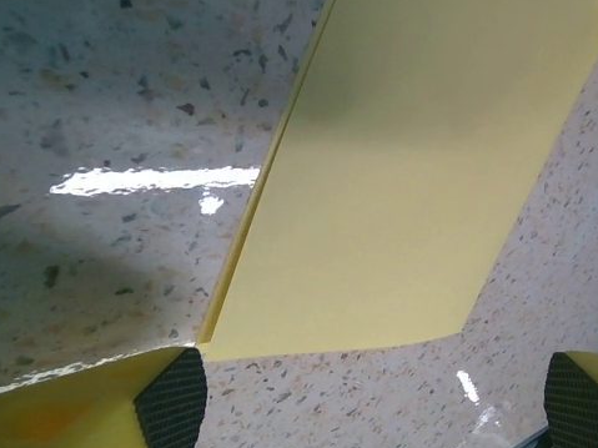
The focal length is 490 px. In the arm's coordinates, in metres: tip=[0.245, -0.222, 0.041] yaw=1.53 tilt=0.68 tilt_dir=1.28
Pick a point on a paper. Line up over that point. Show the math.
Paper: pixel (432, 144)
Going straight down, the gripper lands at: (291, 275)
Error right in the picture ≈ 0.042 m
Error up in the picture ≈ 0.021 m
Picture right, in the arm's axes = (cos(yaw), sin(yaw)) = (cos(1.53), sin(1.53)) = (0.041, 0.999)
Picture up, in the arm's axes = (-sin(yaw), cos(yaw)) = (-0.999, 0.041)
Move = error right * picture right + error up * picture up = 0.042 * (0.041, 0.999) + 0.021 * (-0.999, 0.041) = (-0.019, 0.043) m
Target = tip + move = (0.245, -0.222) + (-0.019, 0.043) = (0.226, -0.179) m
Length of the move = sqrt((-0.019)^2 + 0.043^2) = 0.047 m
Lined up before the move (within 0.02 m)? 0.047 >= 0.02, so no
